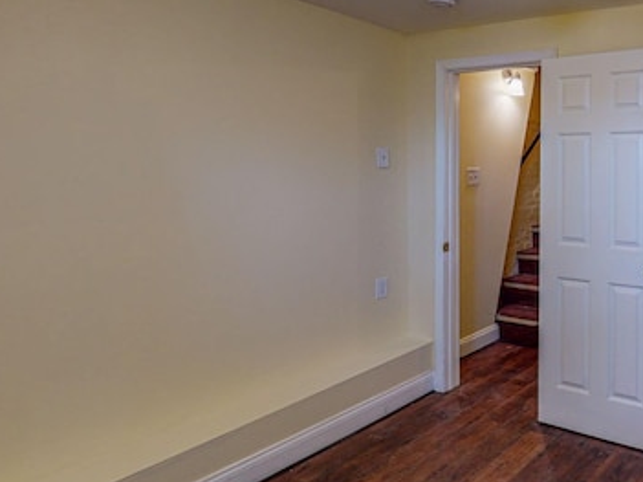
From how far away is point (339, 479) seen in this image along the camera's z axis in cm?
283

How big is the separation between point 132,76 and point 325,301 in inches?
64.2

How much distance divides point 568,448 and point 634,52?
1.99 metres

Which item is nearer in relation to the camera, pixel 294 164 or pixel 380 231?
pixel 294 164

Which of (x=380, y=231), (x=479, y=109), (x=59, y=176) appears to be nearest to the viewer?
(x=59, y=176)

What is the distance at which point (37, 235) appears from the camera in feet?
6.92

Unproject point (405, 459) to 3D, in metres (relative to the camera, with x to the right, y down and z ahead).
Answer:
(0.41, 1.07, 3.06)

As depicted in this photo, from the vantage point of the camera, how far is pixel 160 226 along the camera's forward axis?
2512 millimetres

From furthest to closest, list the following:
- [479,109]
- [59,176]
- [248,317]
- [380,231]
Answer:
[479,109]
[380,231]
[248,317]
[59,176]

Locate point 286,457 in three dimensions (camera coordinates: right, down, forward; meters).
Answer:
(-0.17, 1.02, 2.91)

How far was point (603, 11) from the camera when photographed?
3352 mm

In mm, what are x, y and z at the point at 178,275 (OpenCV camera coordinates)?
(-618, 150, 2599)

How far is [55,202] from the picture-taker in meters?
2.16

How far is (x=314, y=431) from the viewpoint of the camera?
307cm

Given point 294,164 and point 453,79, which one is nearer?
point 294,164

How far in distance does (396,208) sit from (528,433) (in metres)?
1.50

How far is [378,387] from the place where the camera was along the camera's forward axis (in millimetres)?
3533

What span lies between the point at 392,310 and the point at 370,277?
342 mm

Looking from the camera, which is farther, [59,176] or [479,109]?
[479,109]

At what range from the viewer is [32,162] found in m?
2.08

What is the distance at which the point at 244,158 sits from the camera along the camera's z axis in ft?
9.47

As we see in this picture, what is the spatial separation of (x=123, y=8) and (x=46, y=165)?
2.32ft

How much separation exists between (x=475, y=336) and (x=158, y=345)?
10.1 ft
